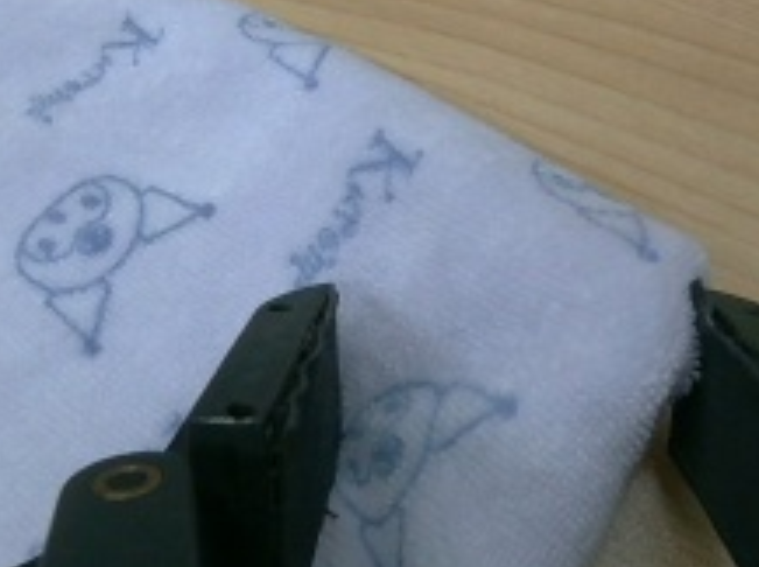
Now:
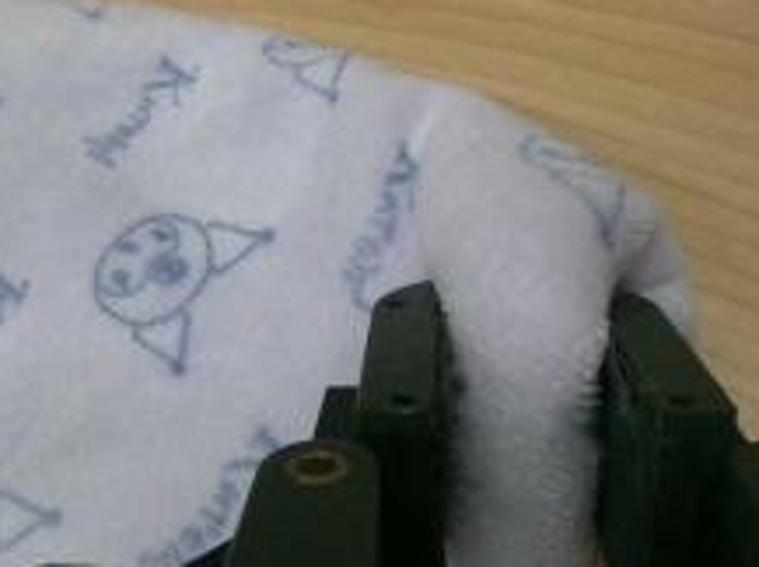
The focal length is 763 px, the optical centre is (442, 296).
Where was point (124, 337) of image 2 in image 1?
[35, 305]
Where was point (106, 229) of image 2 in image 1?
[21, 196]
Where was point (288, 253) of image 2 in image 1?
[226, 230]
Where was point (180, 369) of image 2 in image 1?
[92, 345]
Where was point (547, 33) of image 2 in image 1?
[506, 27]
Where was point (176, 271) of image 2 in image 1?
[102, 240]
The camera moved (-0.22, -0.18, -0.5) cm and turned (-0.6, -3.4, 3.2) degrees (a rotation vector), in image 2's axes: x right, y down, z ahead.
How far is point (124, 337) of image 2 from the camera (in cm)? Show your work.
Match in image 1: (35, 305)
Lens distortion: small
With the camera's turn undone = (35, 305) rotated by (0.6, 3.4, -3.2) degrees = (92, 318)
Parallax in x = 92 − 124 = -32 px
Pixels from centre = 92 − 442 = -350 px
Depth = (focal length × move right − pixels from centre × move ahead) ÷ parallax = (763 × (-0.22) − (-350) × (-0.5)) ÷ (-32) = (-167.86 − 175) ÷ (-32) = -342.86 ÷ (-32) = 10.7 cm
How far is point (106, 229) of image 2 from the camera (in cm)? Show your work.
Match in image 1: (21, 196)
Lens distortion: small
With the camera's turn undone = (21, 196) rotated by (0.6, 3.4, -3.2) degrees = (73, 213)
Parallax in x = 73 − 106 = -33 px
Pixels from centre = 73 − 442 = -369 px
Depth = (focal length × move right − pixels from centre × move ahead) ÷ parallax = (763 × (-0.22) − (-369) × (-0.5)) ÷ (-33) = (-167.86 − 184.5) ÷ (-33) = -352.36 ÷ (-33) = 10.7 cm
